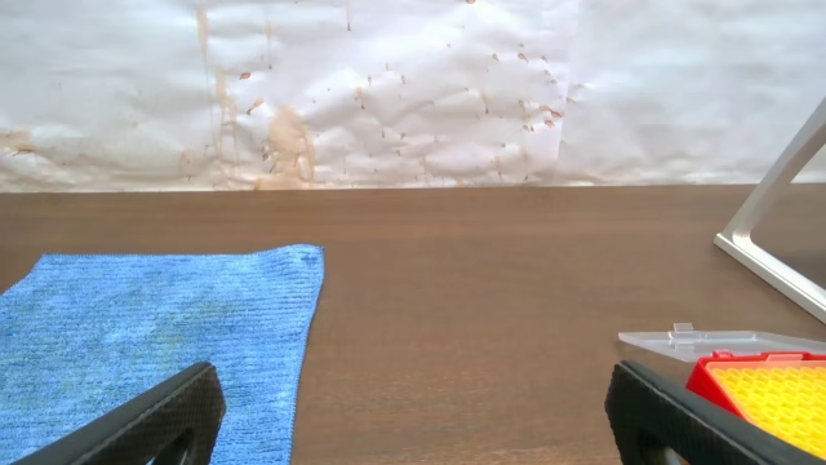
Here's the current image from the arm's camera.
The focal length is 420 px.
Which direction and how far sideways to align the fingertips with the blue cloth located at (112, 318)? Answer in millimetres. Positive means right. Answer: -269
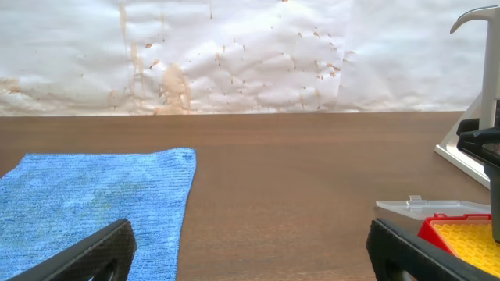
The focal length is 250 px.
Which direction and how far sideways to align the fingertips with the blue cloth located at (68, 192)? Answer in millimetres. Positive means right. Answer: -269
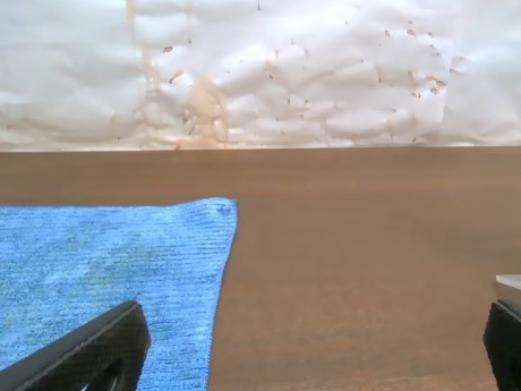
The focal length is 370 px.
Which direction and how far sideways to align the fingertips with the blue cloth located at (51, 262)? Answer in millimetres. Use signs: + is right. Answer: -270
